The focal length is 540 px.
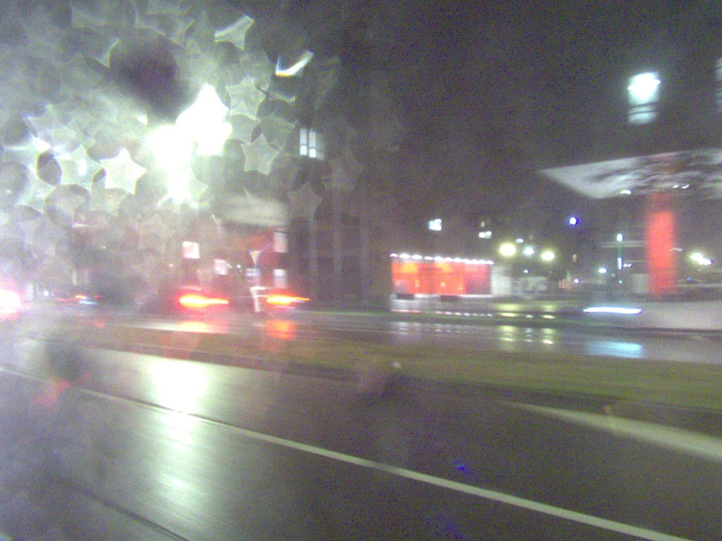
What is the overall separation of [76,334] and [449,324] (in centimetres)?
1410

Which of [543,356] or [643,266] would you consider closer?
[543,356]

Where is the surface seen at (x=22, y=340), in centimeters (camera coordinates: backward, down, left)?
(-1381, 188, 930)

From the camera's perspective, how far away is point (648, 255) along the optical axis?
37.3 m

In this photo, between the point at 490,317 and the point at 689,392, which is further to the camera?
the point at 490,317

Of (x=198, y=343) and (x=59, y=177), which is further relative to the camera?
(x=59, y=177)

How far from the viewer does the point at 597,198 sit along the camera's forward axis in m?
38.3

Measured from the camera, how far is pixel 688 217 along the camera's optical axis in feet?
66.5

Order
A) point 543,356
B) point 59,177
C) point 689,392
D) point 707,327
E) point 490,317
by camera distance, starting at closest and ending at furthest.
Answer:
point 689,392
point 543,356
point 707,327
point 490,317
point 59,177

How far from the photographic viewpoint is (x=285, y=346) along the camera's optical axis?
36.8ft

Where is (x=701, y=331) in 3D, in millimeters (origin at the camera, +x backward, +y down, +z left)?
(-15677, 1611, -9095)

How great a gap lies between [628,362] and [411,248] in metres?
54.5

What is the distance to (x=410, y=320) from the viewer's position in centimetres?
2334

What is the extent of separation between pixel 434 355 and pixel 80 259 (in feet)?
182

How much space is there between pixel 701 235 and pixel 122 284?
46.5m

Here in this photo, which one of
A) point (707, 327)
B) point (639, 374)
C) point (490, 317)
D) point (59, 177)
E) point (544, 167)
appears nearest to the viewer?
point (639, 374)

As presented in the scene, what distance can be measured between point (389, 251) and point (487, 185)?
34.2 metres

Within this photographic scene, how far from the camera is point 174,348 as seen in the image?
10.7 meters

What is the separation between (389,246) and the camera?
59.1 meters

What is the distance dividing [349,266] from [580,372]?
163 ft

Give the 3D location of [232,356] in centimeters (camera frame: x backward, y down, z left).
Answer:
(-949, 152, 233)

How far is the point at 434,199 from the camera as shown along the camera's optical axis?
26.1 metres

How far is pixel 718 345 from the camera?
15.4 m
